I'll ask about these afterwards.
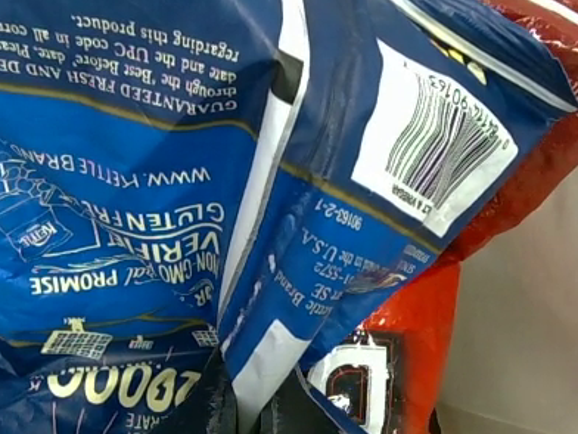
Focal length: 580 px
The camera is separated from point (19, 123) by 10 centimetres.
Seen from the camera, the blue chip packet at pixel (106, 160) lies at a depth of 10 centimetres.
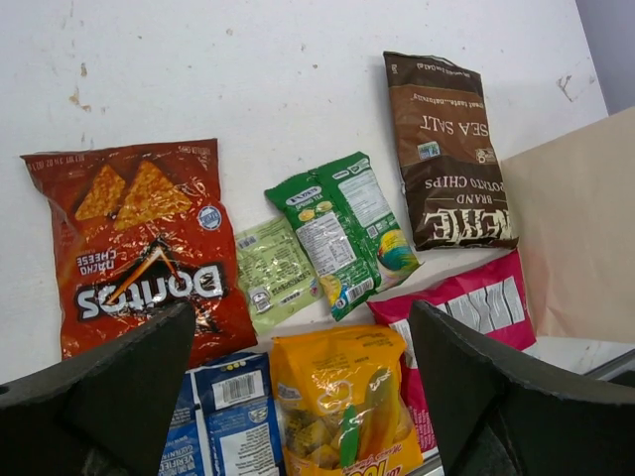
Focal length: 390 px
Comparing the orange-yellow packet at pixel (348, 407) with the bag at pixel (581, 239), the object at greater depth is the bag.
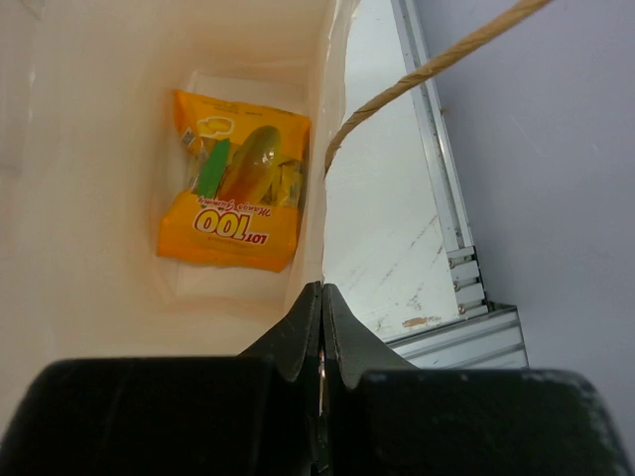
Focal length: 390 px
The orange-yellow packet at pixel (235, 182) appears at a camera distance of 35 centimetres.
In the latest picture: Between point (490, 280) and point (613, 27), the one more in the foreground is point (613, 27).
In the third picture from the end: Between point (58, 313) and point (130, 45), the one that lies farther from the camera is point (58, 313).
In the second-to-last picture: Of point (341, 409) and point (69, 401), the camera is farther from point (341, 409).
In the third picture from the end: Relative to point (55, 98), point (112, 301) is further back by 2 centimetres.
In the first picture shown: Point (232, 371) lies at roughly 10 centimetres from the camera.
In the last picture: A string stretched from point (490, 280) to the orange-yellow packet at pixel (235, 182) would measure 35 centimetres.
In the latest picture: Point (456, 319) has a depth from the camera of 48 centimetres.
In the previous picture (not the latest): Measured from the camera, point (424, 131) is 48 centimetres away.
